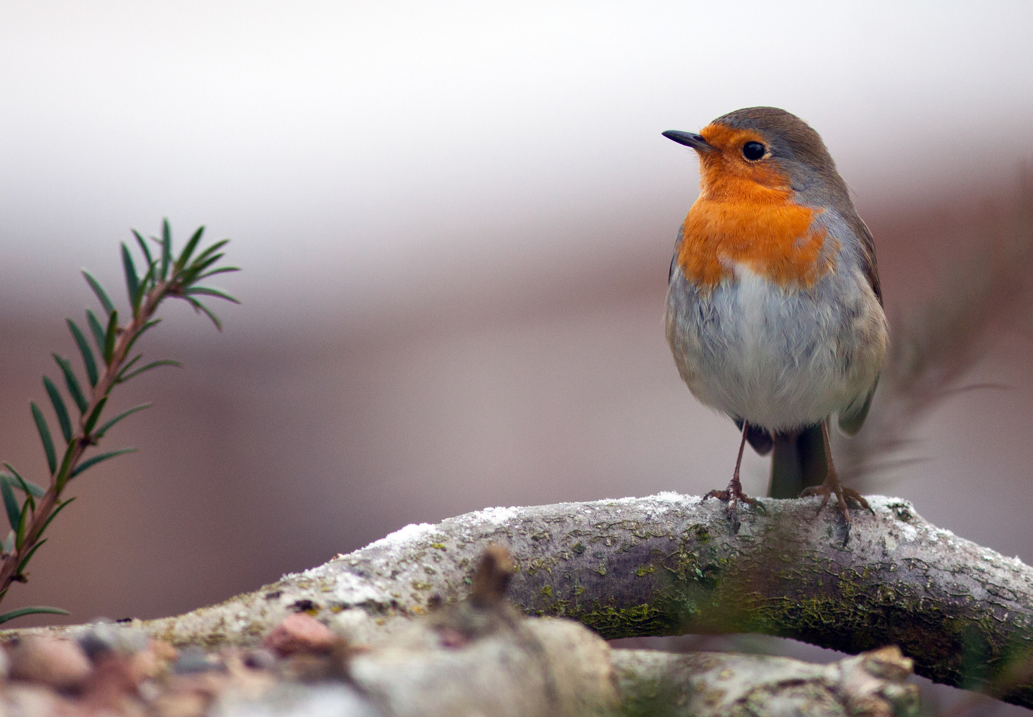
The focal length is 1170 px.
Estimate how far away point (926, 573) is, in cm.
26.4
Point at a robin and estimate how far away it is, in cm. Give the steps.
Location: (775, 300)
Edge pixels: (750, 107), (821, 507)
Apparent size = √((821 − 750)² + (507 − 107)²) = 406 px
Real size ≈ 12.3 cm
Depth = focal length × real size ÷ apparent size = 1170 × 12.3 ÷ 406 = 35.4 cm
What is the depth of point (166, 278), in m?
0.22
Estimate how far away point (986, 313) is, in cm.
13.7
